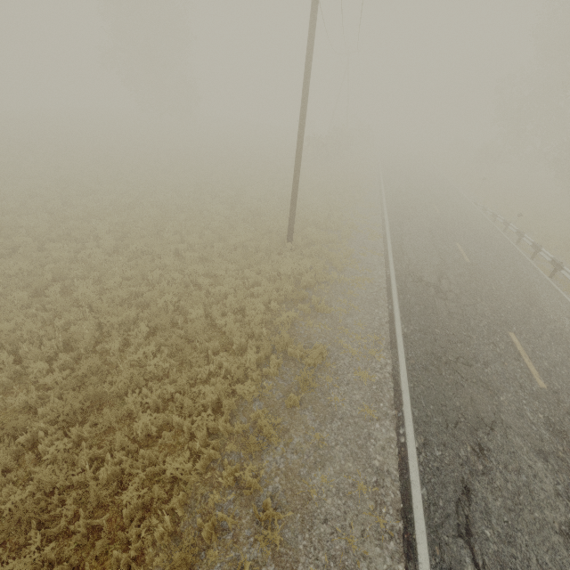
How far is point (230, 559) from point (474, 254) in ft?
51.1

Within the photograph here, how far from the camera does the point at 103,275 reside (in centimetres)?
1018

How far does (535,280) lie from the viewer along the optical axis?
1284 centimetres

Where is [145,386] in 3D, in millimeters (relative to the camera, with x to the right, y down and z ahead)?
(-3345, 2426, 6840)

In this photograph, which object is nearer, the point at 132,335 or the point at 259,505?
the point at 259,505

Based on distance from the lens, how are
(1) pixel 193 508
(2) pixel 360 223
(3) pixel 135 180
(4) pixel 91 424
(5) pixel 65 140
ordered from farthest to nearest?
(5) pixel 65 140
(3) pixel 135 180
(2) pixel 360 223
(4) pixel 91 424
(1) pixel 193 508

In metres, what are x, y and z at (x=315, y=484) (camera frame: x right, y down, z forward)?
(0.58, 3.77, 5.37)

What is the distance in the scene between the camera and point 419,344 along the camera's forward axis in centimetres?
859

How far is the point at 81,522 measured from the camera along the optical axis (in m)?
4.44

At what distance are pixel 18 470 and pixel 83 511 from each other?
1.58 meters

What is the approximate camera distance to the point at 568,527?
498 centimetres

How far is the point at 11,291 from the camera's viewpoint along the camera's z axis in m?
8.79

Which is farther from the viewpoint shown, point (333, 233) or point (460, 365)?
point (333, 233)

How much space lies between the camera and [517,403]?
707 centimetres

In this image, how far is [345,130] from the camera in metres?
34.4

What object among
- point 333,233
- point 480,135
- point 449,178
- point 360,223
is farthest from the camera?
point 480,135

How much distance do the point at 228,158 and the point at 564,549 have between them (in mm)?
30955

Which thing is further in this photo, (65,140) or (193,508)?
(65,140)

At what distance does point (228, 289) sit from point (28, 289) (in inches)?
235

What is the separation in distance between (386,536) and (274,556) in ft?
6.28

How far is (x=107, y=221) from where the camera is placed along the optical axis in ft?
43.1
